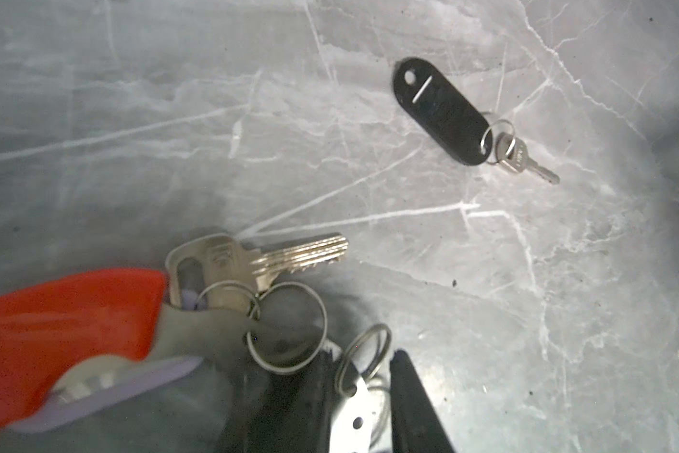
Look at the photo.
Prompt: After releasing the pale lilac tag at (121, 389), which way in the camera image should the wrist move to get to the silver key at (260, 258), left or right?
Response: right

Prompt: If the image were mirrored left-to-right, which side would the pale lilac tag at (121, 389) be on relative to the silver key at (260, 258), right or left?
Response: right

